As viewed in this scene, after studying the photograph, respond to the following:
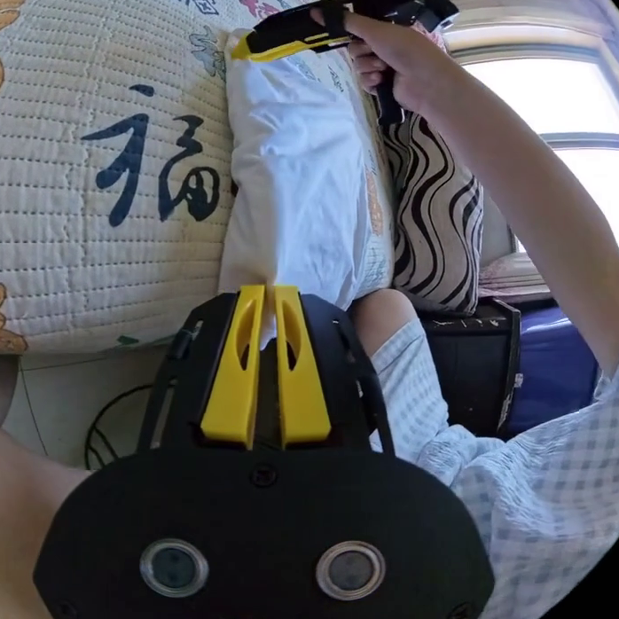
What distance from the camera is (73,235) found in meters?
0.08

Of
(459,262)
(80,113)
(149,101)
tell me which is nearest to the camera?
(80,113)

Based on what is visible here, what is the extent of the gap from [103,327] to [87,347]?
21mm

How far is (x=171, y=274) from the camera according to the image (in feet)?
0.47

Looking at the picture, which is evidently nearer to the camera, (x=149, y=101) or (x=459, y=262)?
(x=149, y=101)

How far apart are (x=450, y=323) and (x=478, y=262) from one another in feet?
0.84

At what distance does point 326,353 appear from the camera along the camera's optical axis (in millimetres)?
88

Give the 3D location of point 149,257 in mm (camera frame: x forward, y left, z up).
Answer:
(125, 94, 29)

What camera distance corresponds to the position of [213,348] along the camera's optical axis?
3.27 inches

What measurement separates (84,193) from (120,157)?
3.1 cm

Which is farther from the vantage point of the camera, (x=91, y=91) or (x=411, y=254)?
(x=411, y=254)

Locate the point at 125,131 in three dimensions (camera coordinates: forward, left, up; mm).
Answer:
(94, 105, 103)

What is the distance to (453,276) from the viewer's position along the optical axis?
66.9 cm

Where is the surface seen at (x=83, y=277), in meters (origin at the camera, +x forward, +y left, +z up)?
(0.094, 0.116, 0.014)

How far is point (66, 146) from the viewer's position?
0.220 feet

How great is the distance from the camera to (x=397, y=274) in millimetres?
708

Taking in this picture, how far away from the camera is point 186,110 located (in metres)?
0.13

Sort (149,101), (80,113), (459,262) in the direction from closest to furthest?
(80,113) → (149,101) → (459,262)

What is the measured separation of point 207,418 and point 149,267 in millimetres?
108

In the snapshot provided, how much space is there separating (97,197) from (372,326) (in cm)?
48.9

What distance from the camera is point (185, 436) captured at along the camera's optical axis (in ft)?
0.19

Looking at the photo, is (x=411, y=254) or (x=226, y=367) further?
(x=411, y=254)

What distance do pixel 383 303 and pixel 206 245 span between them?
45.2 cm
